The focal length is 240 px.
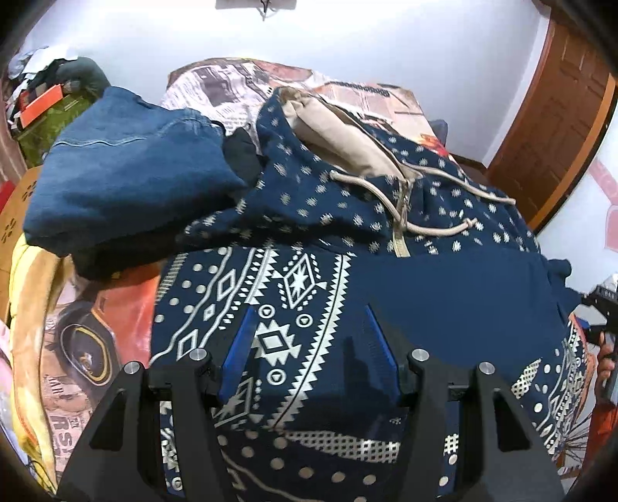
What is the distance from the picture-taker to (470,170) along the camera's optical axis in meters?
1.71

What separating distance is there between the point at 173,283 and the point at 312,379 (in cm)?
14.3

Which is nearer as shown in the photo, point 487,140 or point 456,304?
point 456,304

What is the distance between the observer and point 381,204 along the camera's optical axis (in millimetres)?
209

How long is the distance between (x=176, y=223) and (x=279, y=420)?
6.95 inches

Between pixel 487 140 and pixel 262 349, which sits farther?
pixel 487 140

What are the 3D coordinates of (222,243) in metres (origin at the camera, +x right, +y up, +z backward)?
(-0.077, 0.005, -0.200)

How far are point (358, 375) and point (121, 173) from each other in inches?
9.58

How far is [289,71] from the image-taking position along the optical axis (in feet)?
1.76

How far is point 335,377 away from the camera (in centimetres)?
13.9

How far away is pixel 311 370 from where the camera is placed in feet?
0.47

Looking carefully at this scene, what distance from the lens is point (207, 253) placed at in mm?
200

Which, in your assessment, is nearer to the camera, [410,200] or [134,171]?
[134,171]

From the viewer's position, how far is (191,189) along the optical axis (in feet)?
0.56

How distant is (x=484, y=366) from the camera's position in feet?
0.20

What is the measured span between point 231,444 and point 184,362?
0.296 ft

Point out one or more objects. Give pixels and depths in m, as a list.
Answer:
- black garment [241, 156]: 0.287 m
- folded jeans [128, 180]: 0.147 m
- hoodie [443, 294]: 0.173 m

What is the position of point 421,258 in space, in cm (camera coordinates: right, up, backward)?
(10.5, -0.8, -20.7)
